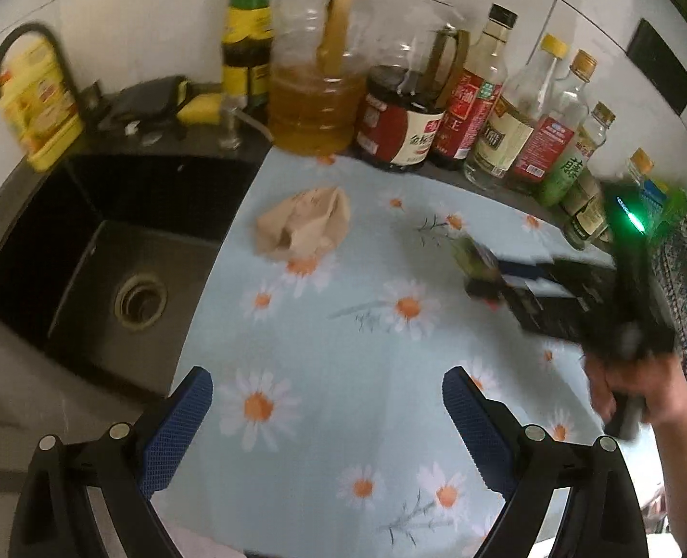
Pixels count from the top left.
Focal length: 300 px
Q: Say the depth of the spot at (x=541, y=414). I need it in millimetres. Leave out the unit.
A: 231
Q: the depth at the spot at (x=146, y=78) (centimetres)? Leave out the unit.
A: 33.7
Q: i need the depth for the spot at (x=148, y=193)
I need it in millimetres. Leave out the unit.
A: 392
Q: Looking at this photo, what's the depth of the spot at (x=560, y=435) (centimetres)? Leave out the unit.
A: 22.0
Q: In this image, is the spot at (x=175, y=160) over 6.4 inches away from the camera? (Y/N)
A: Y
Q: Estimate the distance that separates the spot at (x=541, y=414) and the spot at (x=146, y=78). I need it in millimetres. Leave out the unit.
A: 730
